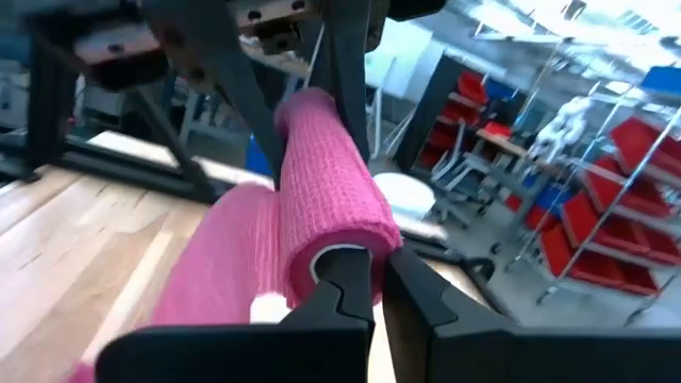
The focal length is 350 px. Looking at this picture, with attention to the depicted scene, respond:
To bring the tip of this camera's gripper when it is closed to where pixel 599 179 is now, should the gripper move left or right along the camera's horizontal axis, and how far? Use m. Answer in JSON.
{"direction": "right", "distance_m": 1.884}

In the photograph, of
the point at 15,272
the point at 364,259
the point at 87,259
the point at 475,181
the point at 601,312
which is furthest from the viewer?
the point at 475,181

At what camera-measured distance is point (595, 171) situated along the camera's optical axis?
2558mm

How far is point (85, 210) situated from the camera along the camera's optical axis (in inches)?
14.94

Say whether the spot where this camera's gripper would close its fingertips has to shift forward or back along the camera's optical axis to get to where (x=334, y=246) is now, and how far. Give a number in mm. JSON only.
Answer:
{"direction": "back", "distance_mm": 18}

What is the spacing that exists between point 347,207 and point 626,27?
4942mm

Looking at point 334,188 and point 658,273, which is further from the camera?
point 658,273

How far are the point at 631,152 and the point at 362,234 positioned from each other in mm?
3045

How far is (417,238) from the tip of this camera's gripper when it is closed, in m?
0.541

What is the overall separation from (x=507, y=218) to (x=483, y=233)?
411 mm

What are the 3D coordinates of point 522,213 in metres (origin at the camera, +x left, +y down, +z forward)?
(-1.615, 0.189, 3.057)

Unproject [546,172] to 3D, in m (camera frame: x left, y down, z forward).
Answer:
(-1.774, -0.167, 2.969)

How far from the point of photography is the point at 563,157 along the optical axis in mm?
2877

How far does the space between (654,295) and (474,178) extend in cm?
176.6

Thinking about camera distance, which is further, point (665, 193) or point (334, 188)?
point (665, 193)

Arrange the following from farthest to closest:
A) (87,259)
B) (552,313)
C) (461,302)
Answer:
(552,313) → (87,259) → (461,302)

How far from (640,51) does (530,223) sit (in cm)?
241.5

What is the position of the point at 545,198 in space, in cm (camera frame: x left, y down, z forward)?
(-173.1, 5.4, 291.3)

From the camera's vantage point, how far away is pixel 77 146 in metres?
0.456

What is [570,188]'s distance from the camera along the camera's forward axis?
274.7 centimetres

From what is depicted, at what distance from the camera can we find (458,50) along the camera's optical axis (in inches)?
162.07

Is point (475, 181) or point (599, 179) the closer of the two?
point (599, 179)

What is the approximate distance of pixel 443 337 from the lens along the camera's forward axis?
5.5 cm

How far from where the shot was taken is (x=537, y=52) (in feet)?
13.197

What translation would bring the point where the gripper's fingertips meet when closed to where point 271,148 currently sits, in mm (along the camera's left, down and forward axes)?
(43, -38, 48)

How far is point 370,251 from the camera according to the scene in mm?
92
